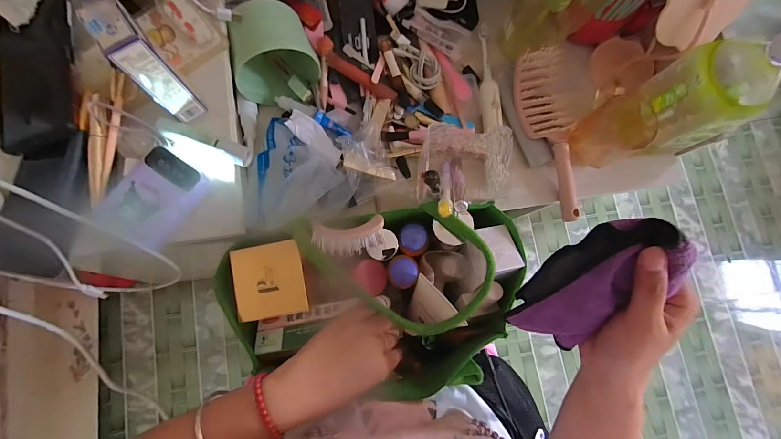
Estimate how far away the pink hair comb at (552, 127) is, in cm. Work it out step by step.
Opposite edges: (542, 47), (566, 222)
Physical size ≈ 24.3 cm
Apparent size = sqrt((566 - 542)^2 + (222 - 47)^2) = 177 px
Focal length ≈ 340 px
Depth = focal length * physical size / apparent size = 340 * 24.3 / 177 = 46.7 cm
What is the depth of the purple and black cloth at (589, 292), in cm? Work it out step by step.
Opposite edges: (509, 323), (682, 232)
Physical size ≈ 15.9 cm
Apparent size = sqrt((682 - 509)^2 + (323 - 232)^2) = 195 px
Depth = focal length * physical size / apparent size = 340 * 15.9 / 195 = 27.7 cm
